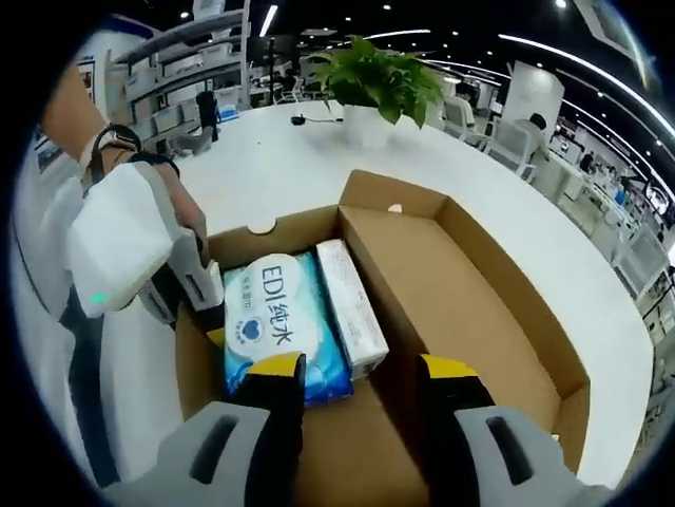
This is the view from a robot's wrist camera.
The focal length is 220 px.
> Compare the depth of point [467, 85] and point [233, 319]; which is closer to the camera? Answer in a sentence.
Weighing point [467, 85] against point [233, 319] for camera distance, the nearer is point [233, 319].
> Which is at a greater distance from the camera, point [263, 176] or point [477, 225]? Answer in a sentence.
As for point [263, 176] and point [477, 225], the farther away is point [263, 176].
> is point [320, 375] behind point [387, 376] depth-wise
nope
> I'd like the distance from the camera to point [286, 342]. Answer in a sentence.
The camera's distance to point [286, 342] comes out to 14 centimetres.
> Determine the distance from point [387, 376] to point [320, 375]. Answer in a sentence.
The distance of point [387, 376] from point [320, 375] is about 6 centimetres.
